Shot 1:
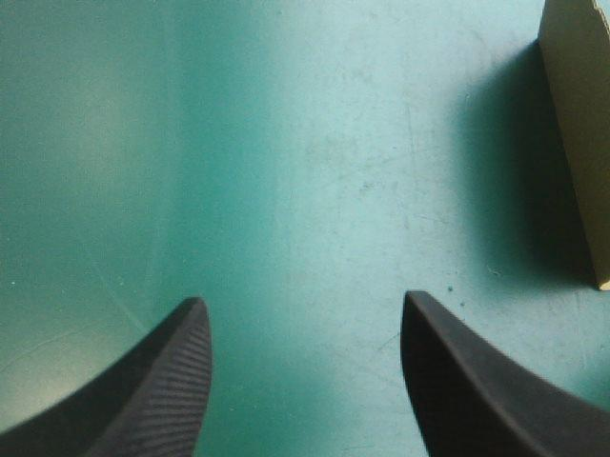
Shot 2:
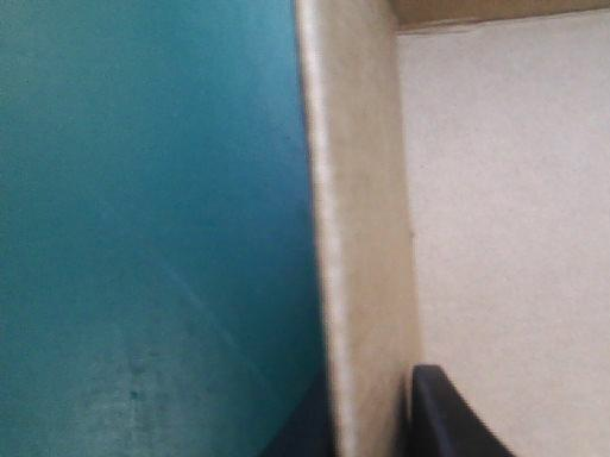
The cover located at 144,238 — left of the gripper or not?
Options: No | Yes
Yes

